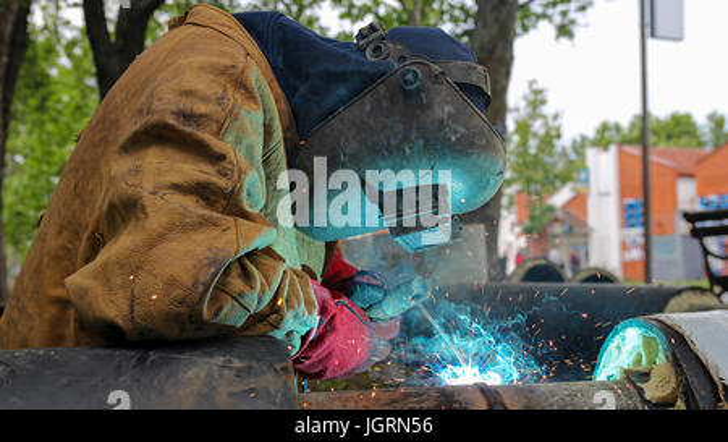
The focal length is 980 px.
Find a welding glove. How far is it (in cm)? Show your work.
Pixel: (342, 339)
Edges: (293, 360), (397, 319)
Size in the image = √((397 - 293)² + (360 - 319)²) = 112 px
True size ≈ 15.2 cm
Distance from the camera = focal length · true size / size in the image = 980 · 15.2 / 112 = 133.0 cm
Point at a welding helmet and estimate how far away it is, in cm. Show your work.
Pixel: (403, 149)
Edges: (322, 240), (479, 65)
Size in the image = √((479 - 322)² + (240 - 65)²) = 235 px
True size ≈ 30.8 cm
Distance from the camera = focal length · true size / size in the image = 980 · 30.8 / 235 = 128.4 cm
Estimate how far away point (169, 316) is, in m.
0.996
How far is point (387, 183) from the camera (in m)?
1.313
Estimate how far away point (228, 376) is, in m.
0.961
